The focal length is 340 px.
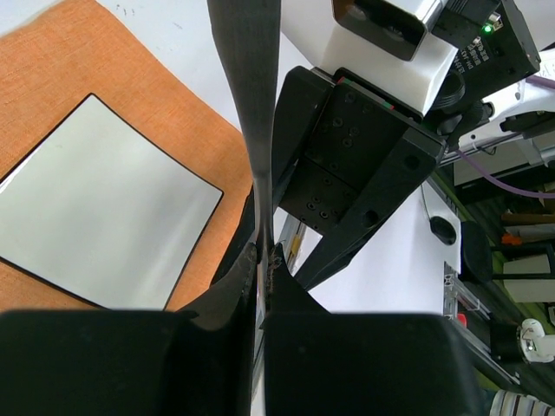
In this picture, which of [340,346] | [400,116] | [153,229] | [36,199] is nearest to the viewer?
[340,346]

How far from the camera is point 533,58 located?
0.653 ft

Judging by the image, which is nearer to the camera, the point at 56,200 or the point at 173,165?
the point at 56,200

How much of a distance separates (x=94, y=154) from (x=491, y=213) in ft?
11.760

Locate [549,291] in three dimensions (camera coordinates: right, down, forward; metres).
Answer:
(2.214, 0.655, 2.743)

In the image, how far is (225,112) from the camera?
0.588 m

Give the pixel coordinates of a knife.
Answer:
(247, 87)

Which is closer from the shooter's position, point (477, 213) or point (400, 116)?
point (400, 116)

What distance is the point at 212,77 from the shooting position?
59.1 cm

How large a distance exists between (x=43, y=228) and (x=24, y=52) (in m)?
0.206

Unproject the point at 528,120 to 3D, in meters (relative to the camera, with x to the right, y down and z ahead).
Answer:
(0.325, -0.118, 0.435)

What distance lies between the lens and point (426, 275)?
0.863 metres

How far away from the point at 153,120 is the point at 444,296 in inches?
32.19

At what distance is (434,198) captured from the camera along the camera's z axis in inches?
39.88

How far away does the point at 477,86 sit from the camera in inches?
8.33

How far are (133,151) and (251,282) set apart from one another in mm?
395

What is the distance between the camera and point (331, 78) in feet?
0.575

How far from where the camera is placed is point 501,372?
0.901 meters
